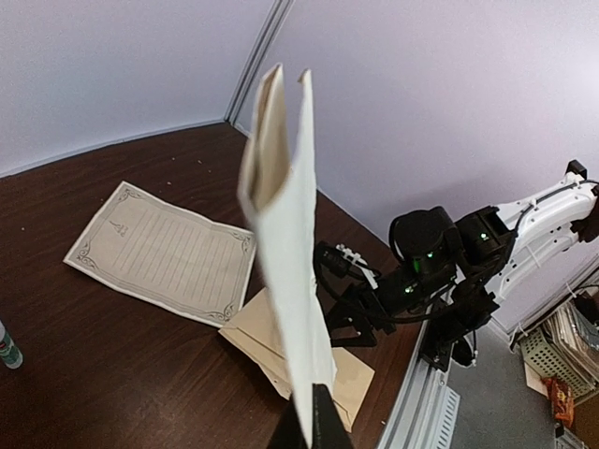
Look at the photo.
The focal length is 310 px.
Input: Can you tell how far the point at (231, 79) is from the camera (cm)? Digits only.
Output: 77.1
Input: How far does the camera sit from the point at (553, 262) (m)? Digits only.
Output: 0.606
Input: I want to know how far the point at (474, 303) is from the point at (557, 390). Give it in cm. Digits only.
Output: 45.2
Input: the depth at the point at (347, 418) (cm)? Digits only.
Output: 37.2
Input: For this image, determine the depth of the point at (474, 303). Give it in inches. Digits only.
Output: 19.6
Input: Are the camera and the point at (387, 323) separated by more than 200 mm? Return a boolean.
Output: true
